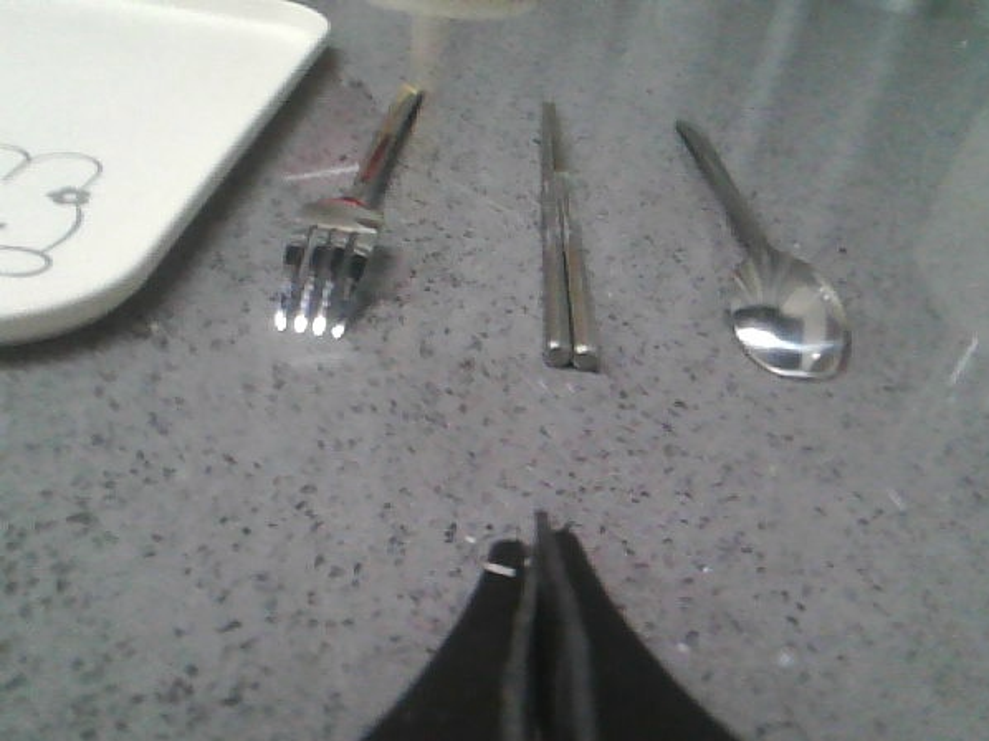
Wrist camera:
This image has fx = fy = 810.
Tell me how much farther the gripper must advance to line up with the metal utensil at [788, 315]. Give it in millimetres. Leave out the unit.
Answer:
144
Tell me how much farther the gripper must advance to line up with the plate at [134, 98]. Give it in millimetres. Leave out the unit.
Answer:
219
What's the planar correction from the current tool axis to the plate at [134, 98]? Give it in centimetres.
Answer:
left 14.7 / up 6.1
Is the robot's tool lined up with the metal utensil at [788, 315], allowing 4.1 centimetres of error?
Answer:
Nope.
